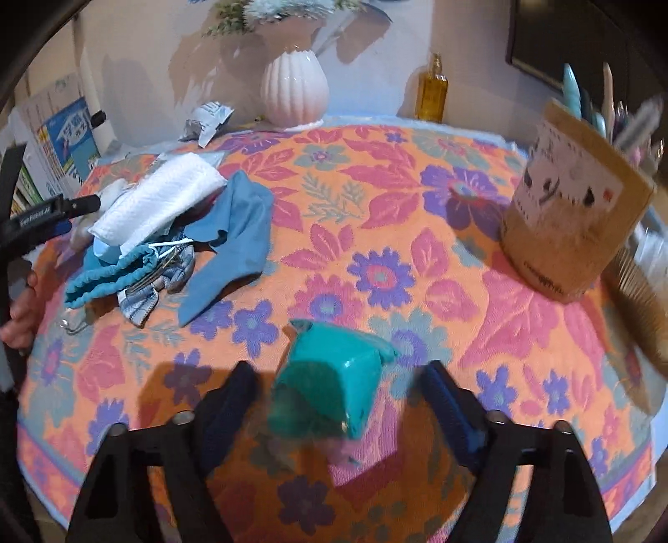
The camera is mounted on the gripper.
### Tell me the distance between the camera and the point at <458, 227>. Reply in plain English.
About 0.175 m.

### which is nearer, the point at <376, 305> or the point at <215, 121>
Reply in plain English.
The point at <376, 305>, it seems.

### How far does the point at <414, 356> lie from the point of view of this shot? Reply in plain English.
Somewhere near 0.121 m.

